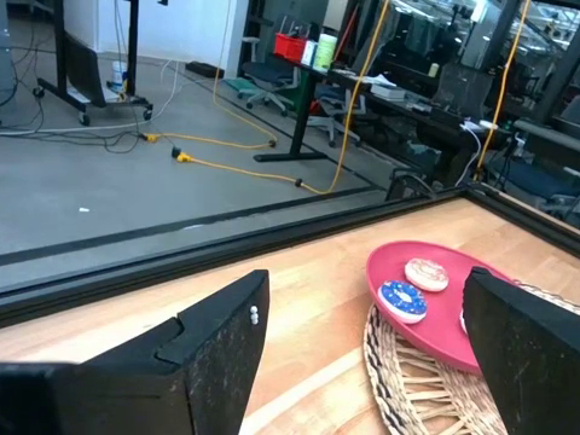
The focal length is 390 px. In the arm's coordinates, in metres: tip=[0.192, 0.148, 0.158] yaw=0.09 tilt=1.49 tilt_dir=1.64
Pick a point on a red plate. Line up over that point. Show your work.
Red plate: pixel (448, 337)
Going straight down, the gripper lands: below the image
Error right in the image ~ 0.152 m
Error up in the image ~ 0.200 m
Image right, in the arm's axes = (cos(yaw), sin(yaw)) = (cos(0.09), sin(0.09)) = (0.996, 0.090)
Image up, in the arm's axes = (-sin(yaw), cos(yaw)) = (-0.090, 0.996)
Move = error right * image right + error up * image up = 0.152 * (0.996, 0.090) + 0.200 * (-0.090, 0.996) = (0.133, 0.213) m
Goal = tip + move = (0.192, 0.148) + (0.133, 0.213) = (0.325, 0.361) m
Length of the move = sqrt(0.133**2 + 0.213**2) = 0.251 m
Lined up before the move (within 0.02 m)? 0.251 >= 0.02, so no
